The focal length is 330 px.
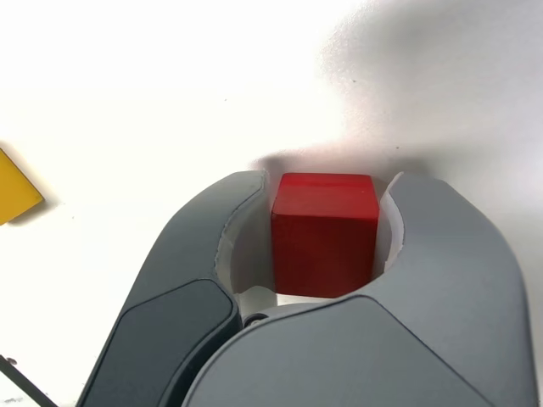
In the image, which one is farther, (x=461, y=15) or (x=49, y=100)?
(x=49, y=100)

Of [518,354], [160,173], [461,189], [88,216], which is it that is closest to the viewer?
[518,354]

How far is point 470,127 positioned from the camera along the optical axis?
0.440 ft

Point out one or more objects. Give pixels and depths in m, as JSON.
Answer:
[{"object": "red cube", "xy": [325, 231], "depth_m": 0.118}]

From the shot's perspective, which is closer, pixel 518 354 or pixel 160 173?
pixel 518 354

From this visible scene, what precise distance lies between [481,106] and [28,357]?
35.9cm

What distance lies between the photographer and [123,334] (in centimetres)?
6.7

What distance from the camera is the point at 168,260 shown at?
0.084 m

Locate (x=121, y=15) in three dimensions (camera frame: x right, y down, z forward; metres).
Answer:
(-0.061, -0.077, 0.135)

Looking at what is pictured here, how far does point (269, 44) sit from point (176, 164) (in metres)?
0.072

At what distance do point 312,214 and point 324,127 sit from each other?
0.047 meters

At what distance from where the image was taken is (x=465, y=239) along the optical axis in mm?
75

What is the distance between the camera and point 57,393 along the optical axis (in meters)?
0.294

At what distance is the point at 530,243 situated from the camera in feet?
0.505

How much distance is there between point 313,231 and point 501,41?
97 mm

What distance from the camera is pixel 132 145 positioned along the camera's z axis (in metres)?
0.163

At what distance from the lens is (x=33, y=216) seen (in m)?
0.196

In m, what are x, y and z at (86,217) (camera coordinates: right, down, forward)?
(-0.106, 0.008, 0.190)
